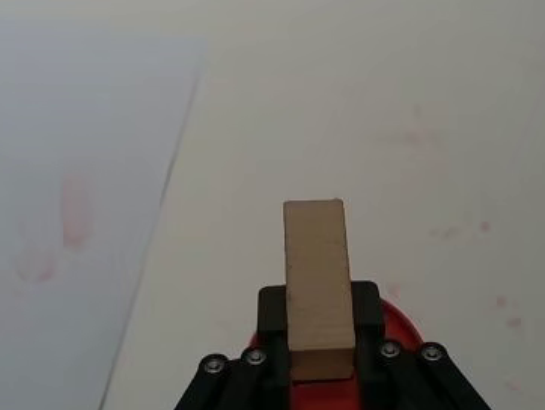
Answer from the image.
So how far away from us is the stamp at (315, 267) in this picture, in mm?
172
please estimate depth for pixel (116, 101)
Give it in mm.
289
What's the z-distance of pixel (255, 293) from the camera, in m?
0.235
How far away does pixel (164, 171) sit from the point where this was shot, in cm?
26.4
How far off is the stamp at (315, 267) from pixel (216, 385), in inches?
1.7
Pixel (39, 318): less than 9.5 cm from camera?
No
